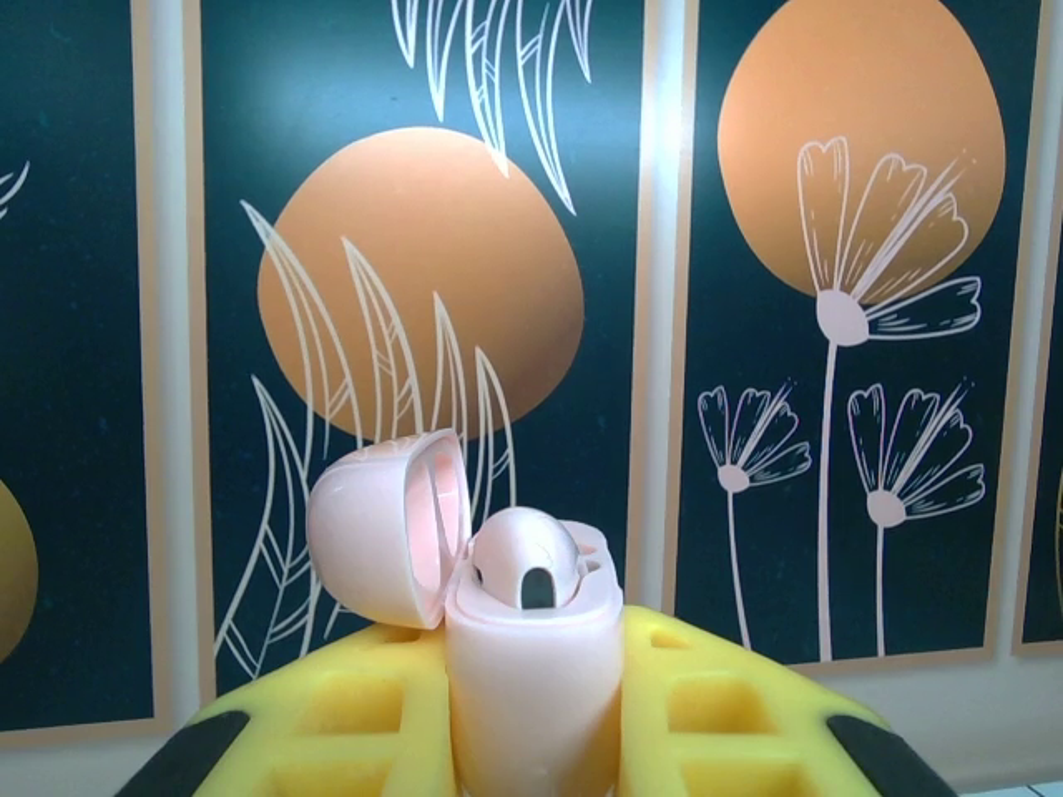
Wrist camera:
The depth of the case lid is 72 millimeters.
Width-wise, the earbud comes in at 12 millimeters.
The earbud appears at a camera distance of 70 millimeters.
